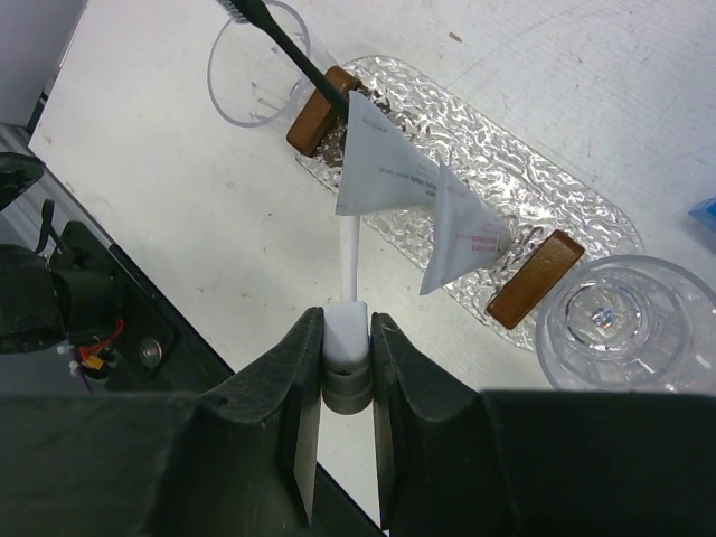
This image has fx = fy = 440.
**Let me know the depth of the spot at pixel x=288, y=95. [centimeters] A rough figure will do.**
37 centimeters

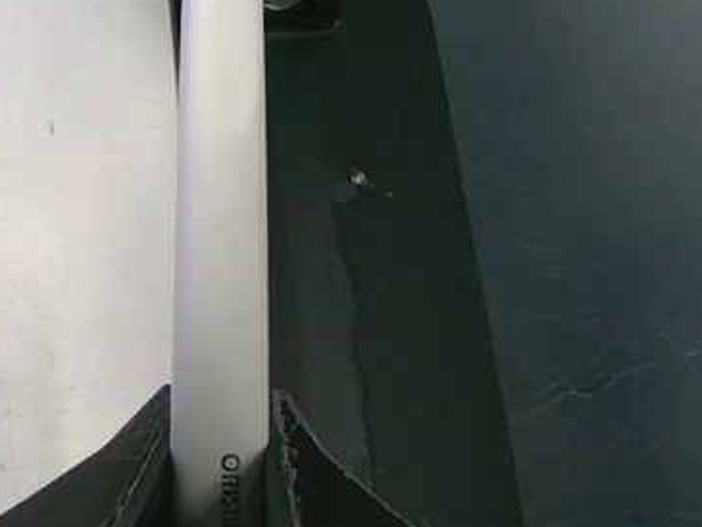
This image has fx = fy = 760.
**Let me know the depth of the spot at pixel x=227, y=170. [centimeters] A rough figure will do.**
9 centimeters

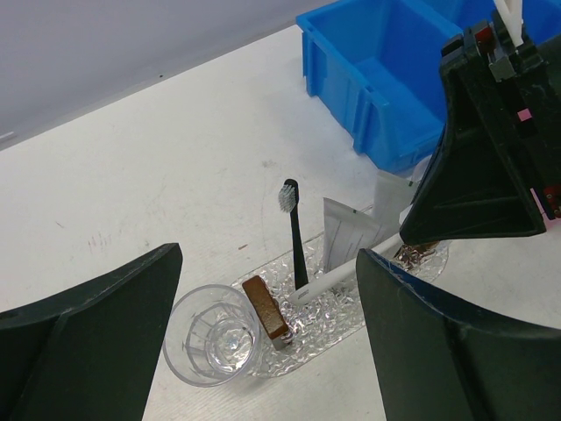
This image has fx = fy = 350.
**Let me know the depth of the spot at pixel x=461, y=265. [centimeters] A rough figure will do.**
40 centimeters

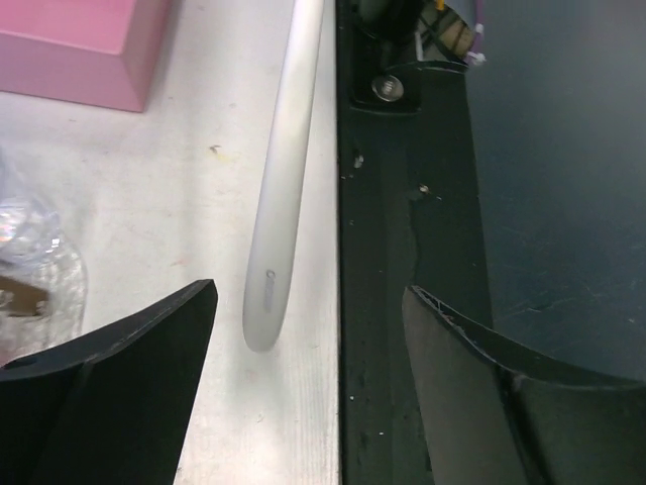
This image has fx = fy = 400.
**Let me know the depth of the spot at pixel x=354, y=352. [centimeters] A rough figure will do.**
31 centimeters

